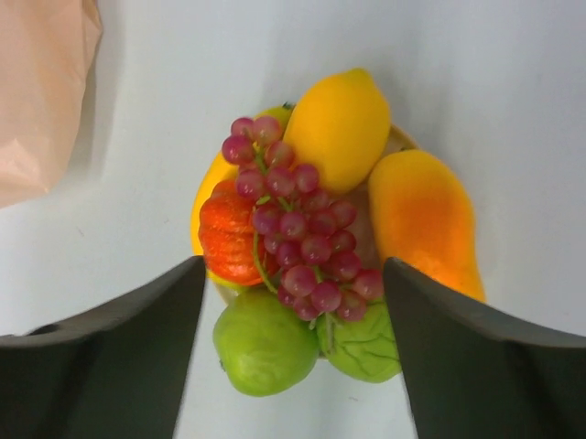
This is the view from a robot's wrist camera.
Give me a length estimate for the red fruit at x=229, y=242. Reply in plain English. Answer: I'd put the red fruit at x=229, y=242 at 7.3 cm.
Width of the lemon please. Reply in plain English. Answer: Roughly 6.4 cm.
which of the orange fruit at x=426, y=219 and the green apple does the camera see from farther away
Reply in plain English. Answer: Farther: the green apple
